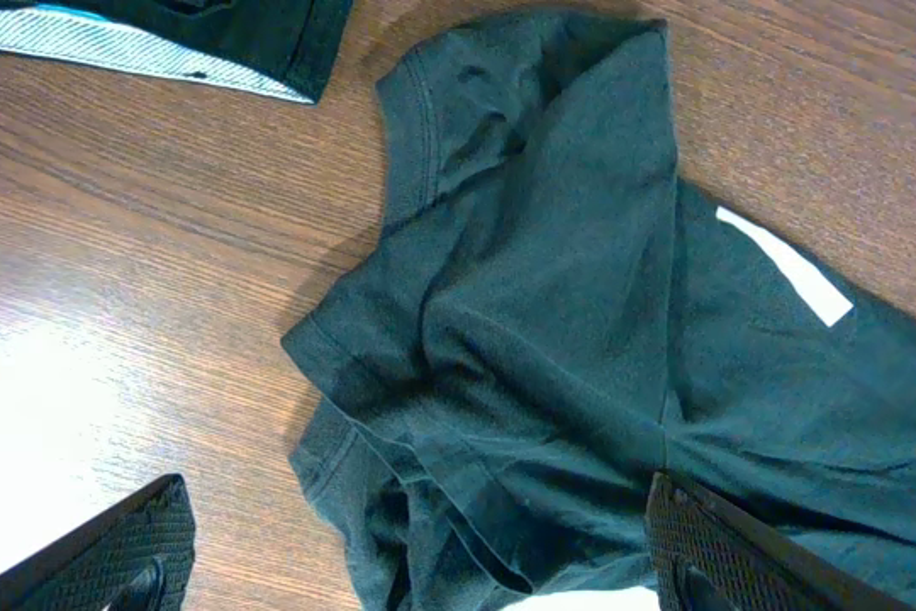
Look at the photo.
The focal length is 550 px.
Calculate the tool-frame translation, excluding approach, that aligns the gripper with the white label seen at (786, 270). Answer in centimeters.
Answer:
Right: 18.2 cm, then down: 3.2 cm
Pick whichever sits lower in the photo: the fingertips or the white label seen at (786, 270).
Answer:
The fingertips
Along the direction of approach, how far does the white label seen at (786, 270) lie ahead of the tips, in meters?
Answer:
0.184 m
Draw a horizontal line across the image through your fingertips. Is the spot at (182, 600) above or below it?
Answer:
Below
